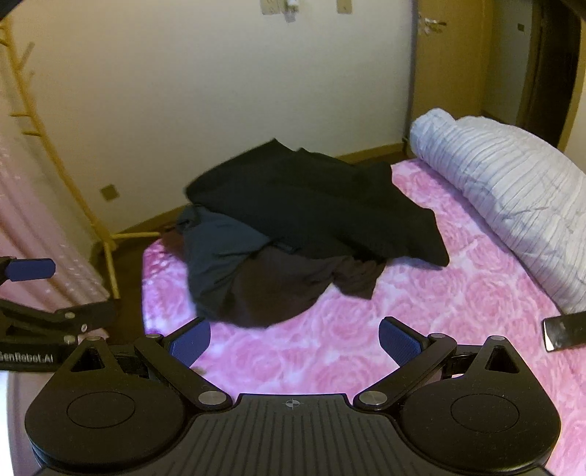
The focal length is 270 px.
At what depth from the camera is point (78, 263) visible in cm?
96.4

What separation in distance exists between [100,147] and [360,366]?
4.749 ft

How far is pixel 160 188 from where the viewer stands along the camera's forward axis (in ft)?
4.450

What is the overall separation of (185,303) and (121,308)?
3.134 feet

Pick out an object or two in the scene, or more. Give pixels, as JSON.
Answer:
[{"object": "pink curtain", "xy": [32, 238]}]

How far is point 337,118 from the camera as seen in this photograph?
4.823 feet

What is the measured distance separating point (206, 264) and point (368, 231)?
0.302 meters

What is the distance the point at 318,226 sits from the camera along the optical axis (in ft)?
1.576

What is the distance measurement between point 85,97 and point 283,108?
1048 mm

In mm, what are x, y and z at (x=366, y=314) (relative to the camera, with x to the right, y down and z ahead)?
(140, 106, 464)

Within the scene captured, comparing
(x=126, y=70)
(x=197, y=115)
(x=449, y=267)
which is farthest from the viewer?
(x=197, y=115)

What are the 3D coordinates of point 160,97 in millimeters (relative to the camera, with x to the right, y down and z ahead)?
(-614, -756, 1019)

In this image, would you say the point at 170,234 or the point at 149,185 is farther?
the point at 149,185

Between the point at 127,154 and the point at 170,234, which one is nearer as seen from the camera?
the point at 170,234

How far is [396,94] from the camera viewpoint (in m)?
1.466

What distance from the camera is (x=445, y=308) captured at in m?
0.459

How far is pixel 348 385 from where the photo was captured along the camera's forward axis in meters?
0.390

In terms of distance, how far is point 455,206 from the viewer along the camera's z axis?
0.614 meters
